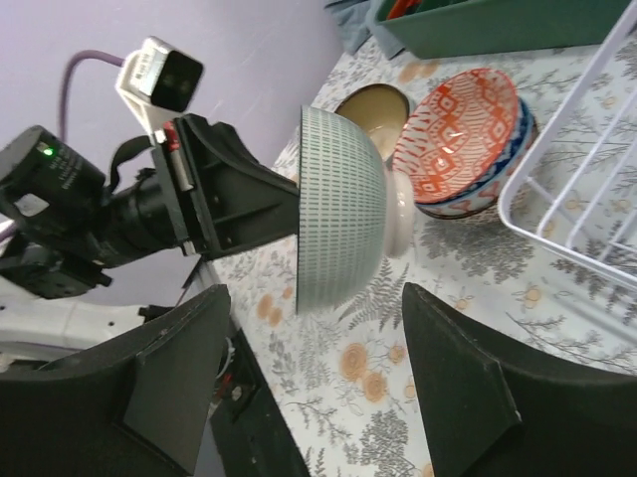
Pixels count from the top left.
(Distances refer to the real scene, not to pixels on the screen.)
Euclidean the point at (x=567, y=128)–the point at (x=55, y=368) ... 398 mm
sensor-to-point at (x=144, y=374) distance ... 81 mm
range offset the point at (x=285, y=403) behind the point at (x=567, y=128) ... 128 mm
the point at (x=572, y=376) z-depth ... 63 mm
